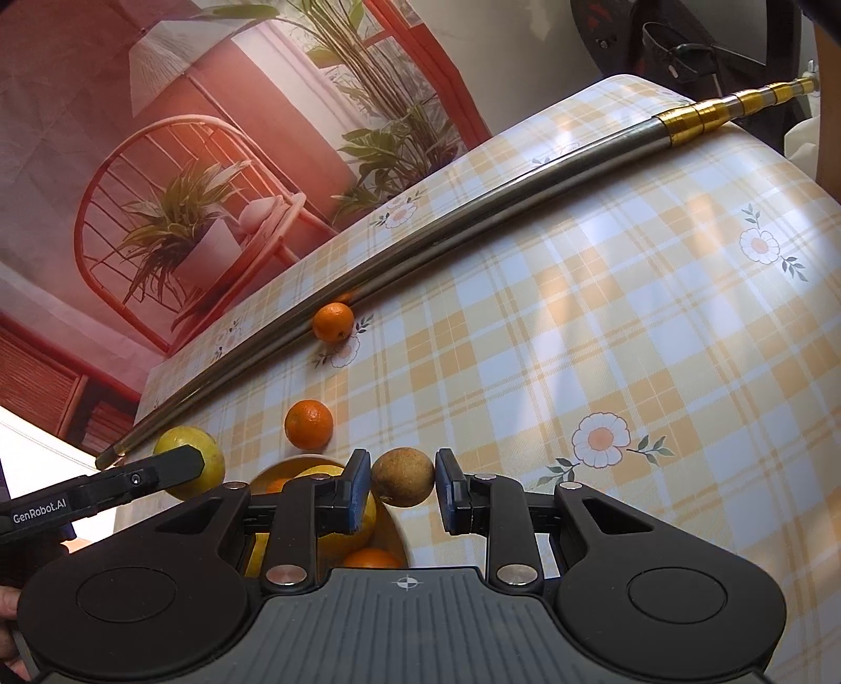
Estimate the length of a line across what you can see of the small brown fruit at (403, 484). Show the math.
Actual span ~ 2.1 cm
Edges: (403, 447), (403, 508)
Apparent span = 508 - 447 = 61 px
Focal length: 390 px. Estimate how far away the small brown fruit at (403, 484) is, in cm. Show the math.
Depth = focal length * actual span / apparent span = 390 * 2.1 / 61 = 13.4 cm
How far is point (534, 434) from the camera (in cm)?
20.3
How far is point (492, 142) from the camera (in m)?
0.372
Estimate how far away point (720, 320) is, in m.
0.162
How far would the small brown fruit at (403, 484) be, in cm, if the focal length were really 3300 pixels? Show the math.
Depth = focal length * actual span / apparent span = 3300 * 2.1 / 61 = 113.6 cm
